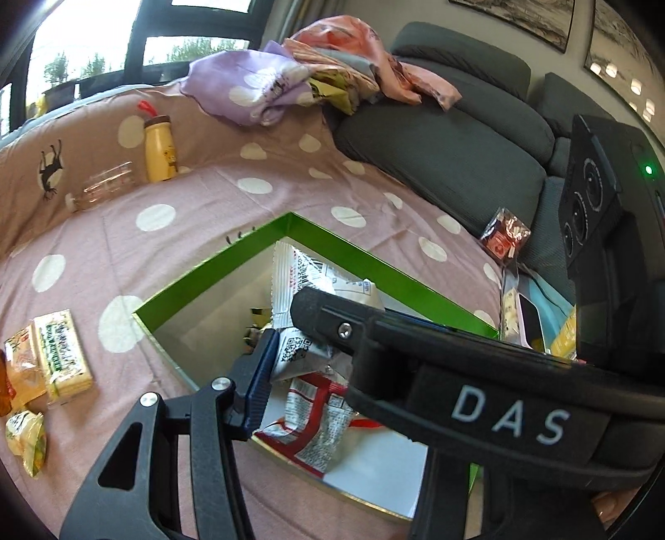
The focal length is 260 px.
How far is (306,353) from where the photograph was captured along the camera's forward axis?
99 mm

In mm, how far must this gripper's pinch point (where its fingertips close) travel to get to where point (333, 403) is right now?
82

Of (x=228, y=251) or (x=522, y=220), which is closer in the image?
(x=228, y=251)

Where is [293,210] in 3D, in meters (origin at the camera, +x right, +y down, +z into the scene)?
(-0.065, -0.099, 0.403)

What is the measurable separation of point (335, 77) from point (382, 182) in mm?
315

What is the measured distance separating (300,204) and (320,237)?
0.181 metres

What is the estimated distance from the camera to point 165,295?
16.1cm

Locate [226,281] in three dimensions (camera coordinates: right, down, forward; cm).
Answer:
(-10.8, 1.1, 24.3)

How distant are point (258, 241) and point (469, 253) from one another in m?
0.457

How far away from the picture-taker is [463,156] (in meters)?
0.579

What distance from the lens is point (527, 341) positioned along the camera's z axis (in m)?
0.322

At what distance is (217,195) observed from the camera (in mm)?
376

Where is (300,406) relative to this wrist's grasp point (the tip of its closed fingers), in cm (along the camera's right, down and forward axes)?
(-2.4, 6.3, 3.4)

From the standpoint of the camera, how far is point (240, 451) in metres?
0.147

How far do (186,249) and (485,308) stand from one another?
1.527ft

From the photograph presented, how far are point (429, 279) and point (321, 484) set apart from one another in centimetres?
33.4

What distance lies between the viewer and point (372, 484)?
0.149 m

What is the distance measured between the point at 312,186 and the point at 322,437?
45.1cm

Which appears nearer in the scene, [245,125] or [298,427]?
[298,427]

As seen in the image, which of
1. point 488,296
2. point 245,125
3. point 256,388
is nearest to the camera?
point 256,388

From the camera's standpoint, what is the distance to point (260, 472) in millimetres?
140

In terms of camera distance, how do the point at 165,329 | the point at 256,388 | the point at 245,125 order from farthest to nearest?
the point at 245,125, the point at 165,329, the point at 256,388

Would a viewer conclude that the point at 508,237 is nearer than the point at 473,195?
Yes

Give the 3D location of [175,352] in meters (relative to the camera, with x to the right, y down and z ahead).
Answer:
(-0.141, 0.073, 0.188)

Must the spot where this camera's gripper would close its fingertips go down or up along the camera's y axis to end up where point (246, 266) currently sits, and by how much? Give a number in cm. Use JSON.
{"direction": "up", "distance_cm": 4.0}

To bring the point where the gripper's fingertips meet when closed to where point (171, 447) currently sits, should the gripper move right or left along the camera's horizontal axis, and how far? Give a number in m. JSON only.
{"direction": "left", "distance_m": 0.053}

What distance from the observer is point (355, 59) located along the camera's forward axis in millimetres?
514
